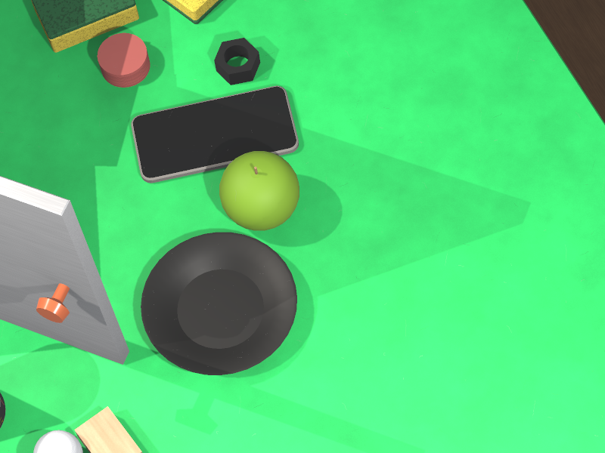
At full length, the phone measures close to 0.5 ft.
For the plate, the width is 0.5 ft.
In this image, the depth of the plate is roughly 5.0 ft.
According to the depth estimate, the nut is 5.4 ft from the camera.
